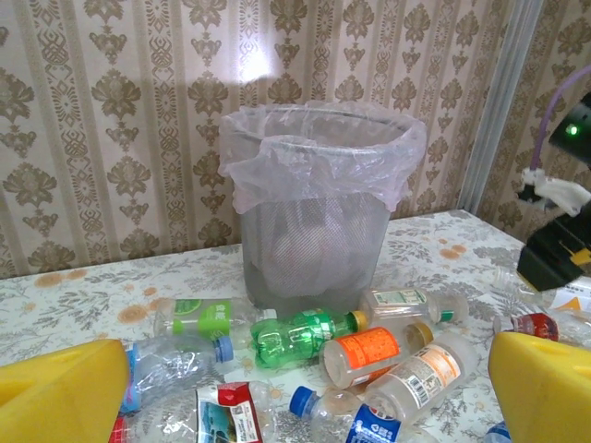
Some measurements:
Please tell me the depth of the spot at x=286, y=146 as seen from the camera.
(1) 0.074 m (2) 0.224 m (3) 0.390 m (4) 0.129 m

3

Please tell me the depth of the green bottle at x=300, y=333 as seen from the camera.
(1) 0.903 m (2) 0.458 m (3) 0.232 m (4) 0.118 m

2

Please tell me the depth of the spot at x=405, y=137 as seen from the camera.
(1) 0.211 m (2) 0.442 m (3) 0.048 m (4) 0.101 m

2

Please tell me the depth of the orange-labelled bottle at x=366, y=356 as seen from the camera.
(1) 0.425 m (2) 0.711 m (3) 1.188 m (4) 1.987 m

1

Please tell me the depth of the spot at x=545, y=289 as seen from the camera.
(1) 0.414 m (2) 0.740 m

1

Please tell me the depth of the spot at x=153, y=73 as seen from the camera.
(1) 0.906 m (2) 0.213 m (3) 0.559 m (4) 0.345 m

3

